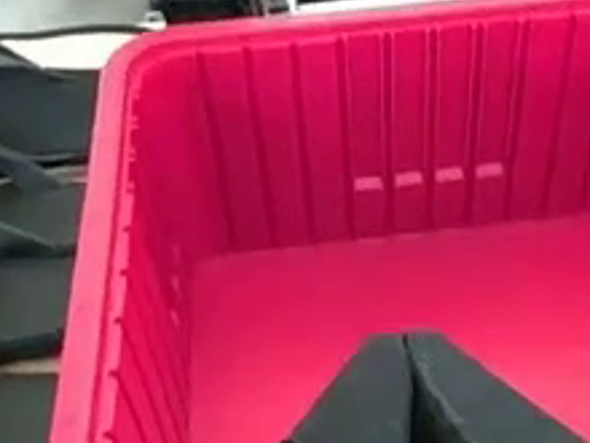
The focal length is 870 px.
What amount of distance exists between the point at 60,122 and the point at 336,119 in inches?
11.09

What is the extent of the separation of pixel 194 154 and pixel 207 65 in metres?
0.071

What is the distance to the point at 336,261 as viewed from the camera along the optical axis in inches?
26.92

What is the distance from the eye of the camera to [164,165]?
0.608 m

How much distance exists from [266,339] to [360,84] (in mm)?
196

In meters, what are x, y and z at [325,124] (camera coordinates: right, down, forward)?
(0.023, -0.070, 0.625)

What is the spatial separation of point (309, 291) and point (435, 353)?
22.38 inches

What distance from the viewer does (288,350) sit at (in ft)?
2.049

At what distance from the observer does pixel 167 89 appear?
0.585m

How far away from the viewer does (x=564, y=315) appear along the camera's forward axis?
2.041 feet

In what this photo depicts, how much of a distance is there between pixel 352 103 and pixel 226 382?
0.708ft

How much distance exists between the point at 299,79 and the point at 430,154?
4.76 inches

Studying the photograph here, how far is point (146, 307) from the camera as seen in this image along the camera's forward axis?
487 millimetres

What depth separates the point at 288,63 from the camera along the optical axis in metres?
0.589

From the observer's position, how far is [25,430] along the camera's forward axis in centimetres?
57.7

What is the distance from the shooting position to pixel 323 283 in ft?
2.195

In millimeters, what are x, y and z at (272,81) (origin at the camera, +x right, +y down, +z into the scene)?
(-15, -96, 599)

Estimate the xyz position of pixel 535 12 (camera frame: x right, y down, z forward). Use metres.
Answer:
(0.162, -0.141, 0.577)
